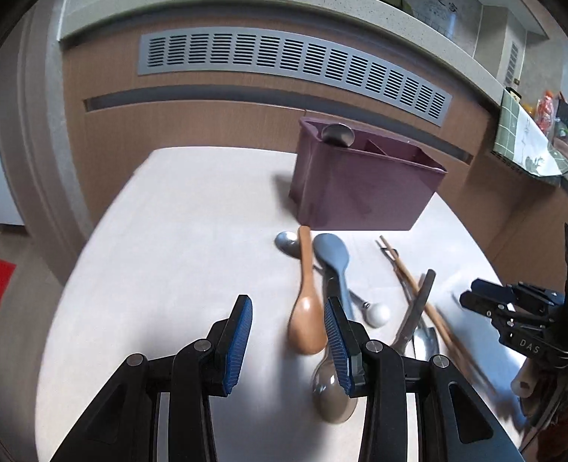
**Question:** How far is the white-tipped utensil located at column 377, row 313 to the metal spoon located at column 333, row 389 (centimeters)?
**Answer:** 7.4

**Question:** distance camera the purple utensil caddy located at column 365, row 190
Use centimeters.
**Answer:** 23.1

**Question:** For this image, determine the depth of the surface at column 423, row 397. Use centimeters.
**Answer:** 5.4

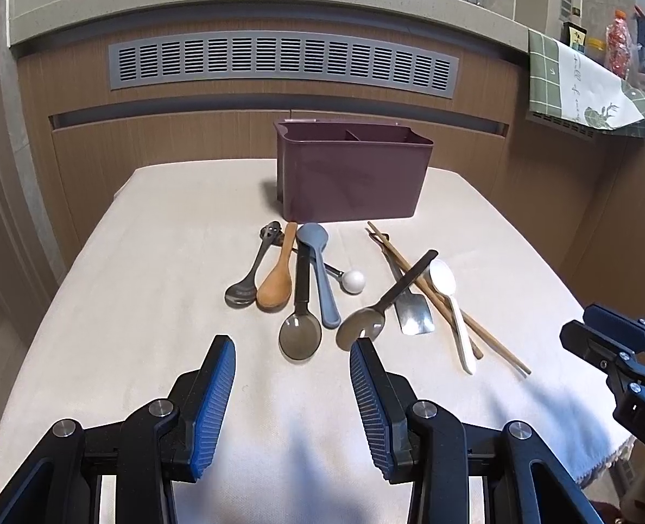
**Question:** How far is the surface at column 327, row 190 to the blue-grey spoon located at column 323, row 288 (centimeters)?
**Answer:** 12.8

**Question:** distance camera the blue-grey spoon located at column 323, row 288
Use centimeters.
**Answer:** 30.0

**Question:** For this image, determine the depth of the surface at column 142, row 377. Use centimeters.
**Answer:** 20.6

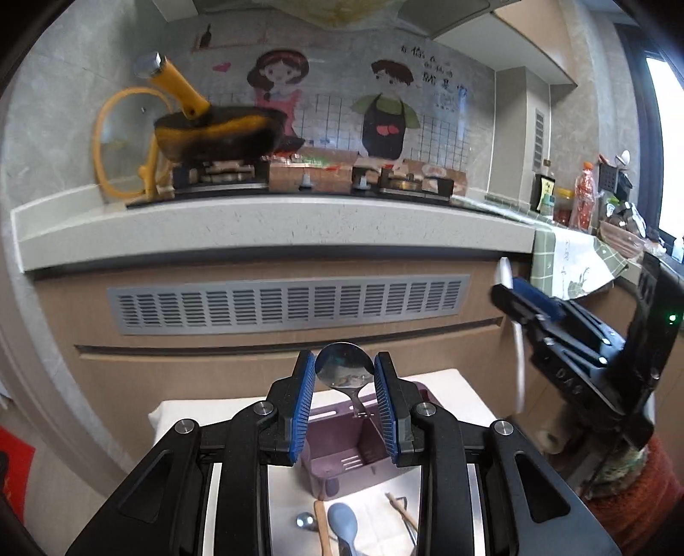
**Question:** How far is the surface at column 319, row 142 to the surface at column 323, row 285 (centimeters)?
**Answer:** 62.9

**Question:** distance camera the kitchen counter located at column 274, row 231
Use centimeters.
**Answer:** 28.7

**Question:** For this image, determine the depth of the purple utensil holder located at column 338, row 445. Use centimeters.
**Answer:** 31.9

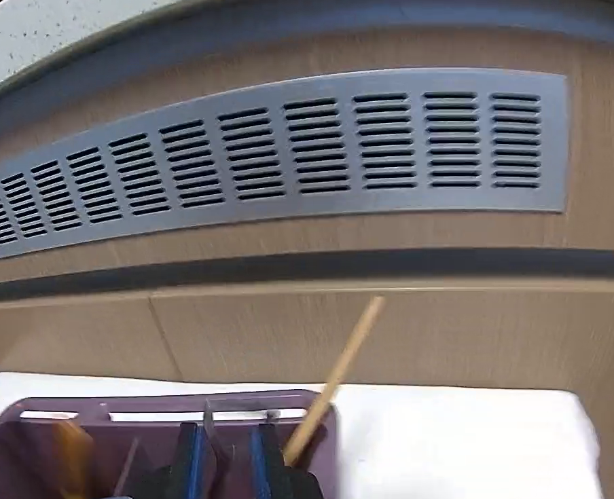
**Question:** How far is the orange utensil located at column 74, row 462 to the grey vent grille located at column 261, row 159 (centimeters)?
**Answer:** 19.9

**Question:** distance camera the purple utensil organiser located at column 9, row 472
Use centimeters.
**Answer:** 16.2

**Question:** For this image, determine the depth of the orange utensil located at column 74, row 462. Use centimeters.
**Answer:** 17.7

